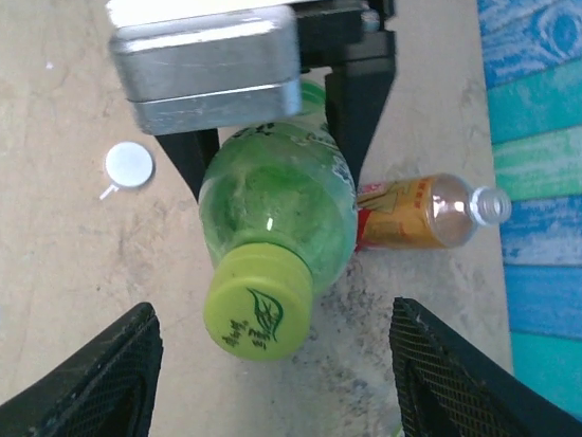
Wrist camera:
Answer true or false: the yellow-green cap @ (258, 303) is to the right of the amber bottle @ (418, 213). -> false
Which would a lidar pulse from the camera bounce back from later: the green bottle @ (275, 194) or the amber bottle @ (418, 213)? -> the amber bottle
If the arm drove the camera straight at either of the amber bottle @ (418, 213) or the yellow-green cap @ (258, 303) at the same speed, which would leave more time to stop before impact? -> the amber bottle
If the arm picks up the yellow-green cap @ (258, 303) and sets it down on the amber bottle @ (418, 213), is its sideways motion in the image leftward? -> no
